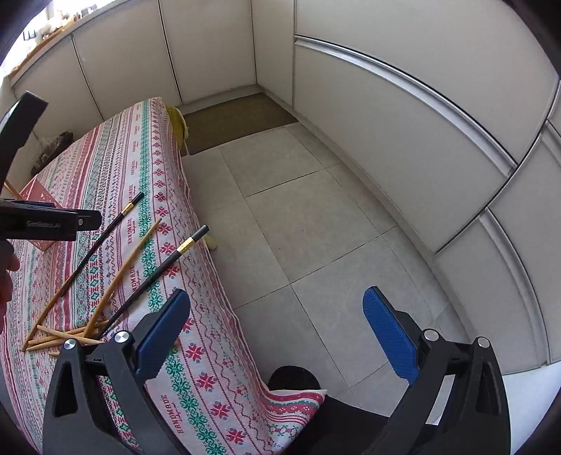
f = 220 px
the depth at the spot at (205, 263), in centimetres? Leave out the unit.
28.2
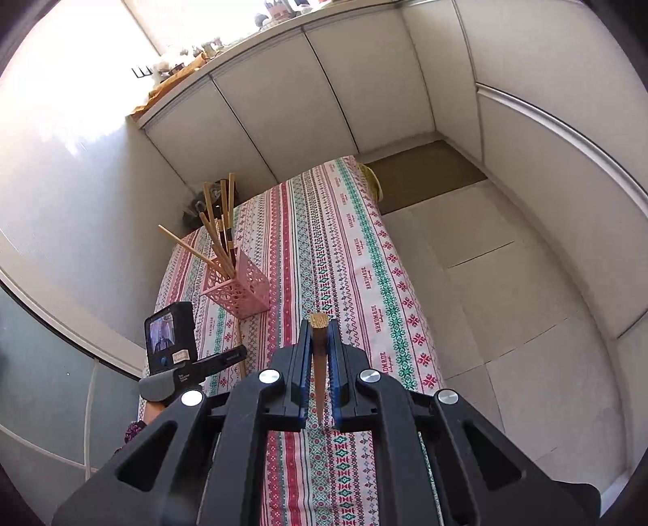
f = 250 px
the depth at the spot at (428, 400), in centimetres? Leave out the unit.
6.5
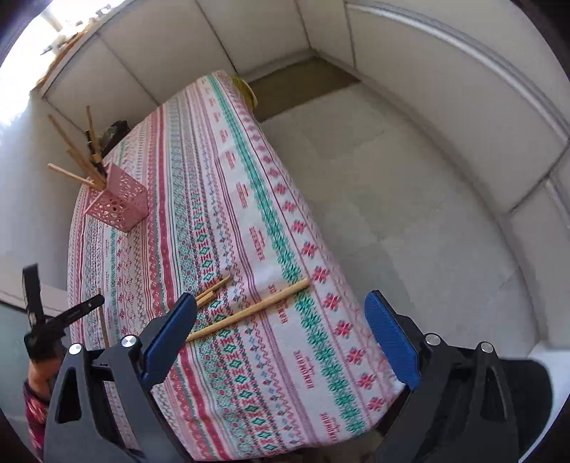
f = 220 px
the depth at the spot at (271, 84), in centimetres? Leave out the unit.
86.9
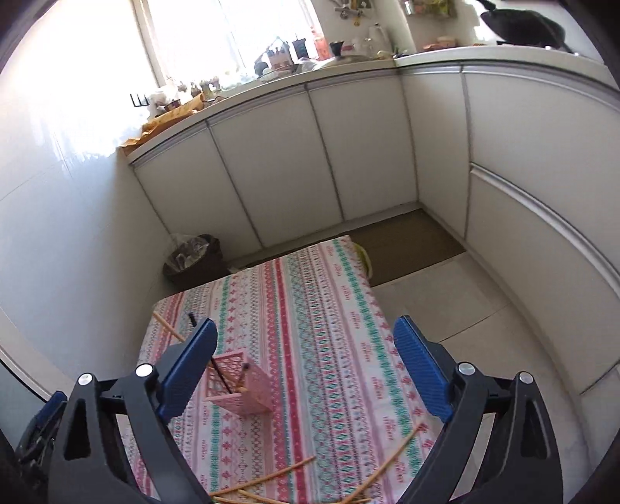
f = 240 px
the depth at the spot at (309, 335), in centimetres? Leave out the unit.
43.1
